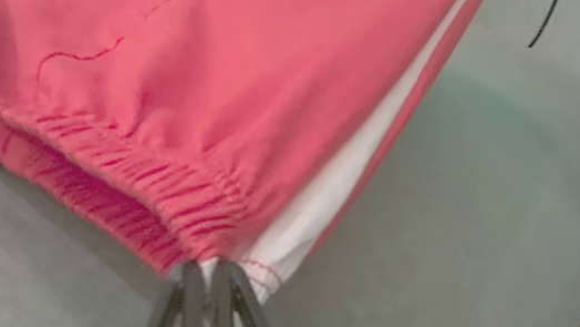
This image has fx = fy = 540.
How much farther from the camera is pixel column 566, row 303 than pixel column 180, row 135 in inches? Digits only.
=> 2.9
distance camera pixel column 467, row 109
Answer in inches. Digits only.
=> 13.3
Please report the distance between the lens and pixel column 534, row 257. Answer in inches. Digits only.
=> 9.6
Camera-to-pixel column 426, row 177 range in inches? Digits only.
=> 10.3
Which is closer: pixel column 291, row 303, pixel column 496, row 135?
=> pixel column 291, row 303
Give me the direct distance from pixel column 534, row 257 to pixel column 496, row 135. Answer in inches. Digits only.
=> 3.7
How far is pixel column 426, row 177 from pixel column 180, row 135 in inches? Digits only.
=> 5.5
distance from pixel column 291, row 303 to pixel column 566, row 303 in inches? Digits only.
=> 4.9
